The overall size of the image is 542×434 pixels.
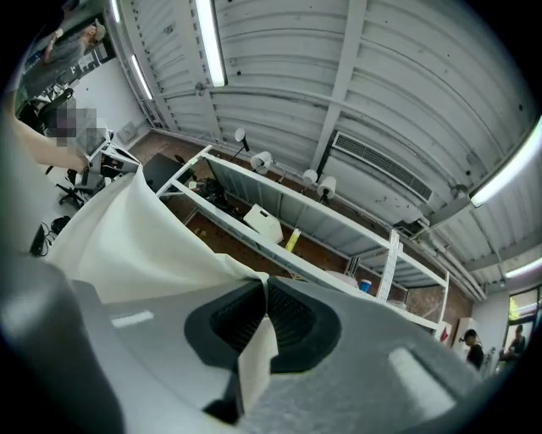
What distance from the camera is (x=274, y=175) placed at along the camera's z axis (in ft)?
6.20

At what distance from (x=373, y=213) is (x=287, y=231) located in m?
1.17

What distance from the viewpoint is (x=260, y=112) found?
4.885 ft

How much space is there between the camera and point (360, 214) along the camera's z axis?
4.849 ft

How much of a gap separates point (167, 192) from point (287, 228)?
1342 millimetres

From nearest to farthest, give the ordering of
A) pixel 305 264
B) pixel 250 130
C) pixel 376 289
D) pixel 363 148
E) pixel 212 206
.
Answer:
pixel 305 264 → pixel 212 206 → pixel 363 148 → pixel 376 289 → pixel 250 130

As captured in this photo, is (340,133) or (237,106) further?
(237,106)

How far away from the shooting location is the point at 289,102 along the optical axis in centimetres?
119.7

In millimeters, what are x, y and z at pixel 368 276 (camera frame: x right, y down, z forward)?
(1143, 713, 1156)

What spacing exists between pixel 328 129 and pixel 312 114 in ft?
1.07

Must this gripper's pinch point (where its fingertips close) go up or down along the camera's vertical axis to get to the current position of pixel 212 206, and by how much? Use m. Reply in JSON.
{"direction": "up", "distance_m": 0.112}

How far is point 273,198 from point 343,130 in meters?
1.11

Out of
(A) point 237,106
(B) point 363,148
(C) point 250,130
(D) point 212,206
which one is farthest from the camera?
(C) point 250,130

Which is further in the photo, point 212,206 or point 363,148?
point 363,148

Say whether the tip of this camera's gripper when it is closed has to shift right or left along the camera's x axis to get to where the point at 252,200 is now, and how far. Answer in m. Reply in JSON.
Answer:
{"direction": "left", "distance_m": 0.180}

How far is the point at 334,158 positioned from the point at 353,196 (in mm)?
549

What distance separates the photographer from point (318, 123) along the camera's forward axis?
1.24 m

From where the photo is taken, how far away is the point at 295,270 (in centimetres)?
118.4

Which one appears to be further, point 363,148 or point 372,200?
point 372,200

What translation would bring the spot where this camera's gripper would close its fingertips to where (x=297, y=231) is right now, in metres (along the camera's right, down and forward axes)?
(0.232, 0.083, 0.873)

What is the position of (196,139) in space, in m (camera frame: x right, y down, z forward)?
(-1.433, -1.494, 2.124)

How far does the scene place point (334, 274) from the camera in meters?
0.70

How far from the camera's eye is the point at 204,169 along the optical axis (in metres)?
1.94

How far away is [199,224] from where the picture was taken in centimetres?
149.8

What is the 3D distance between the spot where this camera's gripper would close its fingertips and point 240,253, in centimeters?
133.1

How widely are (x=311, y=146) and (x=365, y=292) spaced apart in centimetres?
168.3

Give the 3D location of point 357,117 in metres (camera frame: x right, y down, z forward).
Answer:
(0.896, -0.981, 0.944)
